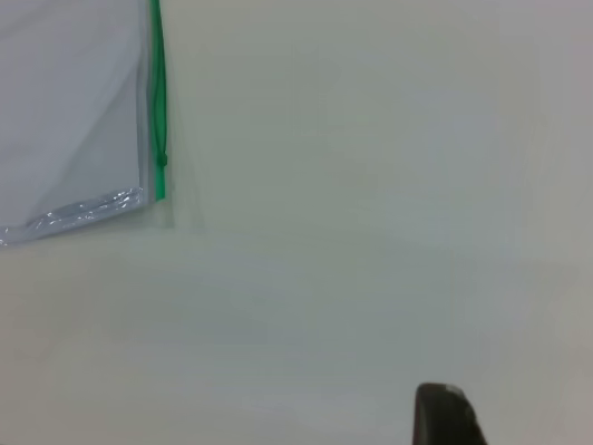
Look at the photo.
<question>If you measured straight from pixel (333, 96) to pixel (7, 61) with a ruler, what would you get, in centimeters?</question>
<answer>30.4 centimeters</answer>
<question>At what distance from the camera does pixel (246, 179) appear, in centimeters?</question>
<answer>56.8 centimeters</answer>
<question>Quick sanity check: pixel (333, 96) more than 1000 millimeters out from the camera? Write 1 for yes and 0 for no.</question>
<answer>0</answer>
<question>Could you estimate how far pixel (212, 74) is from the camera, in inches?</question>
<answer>24.8 inches</answer>
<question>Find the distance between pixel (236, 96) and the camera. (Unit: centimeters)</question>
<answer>61.7 centimeters</answer>
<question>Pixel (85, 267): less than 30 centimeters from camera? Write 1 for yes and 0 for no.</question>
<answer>0</answer>
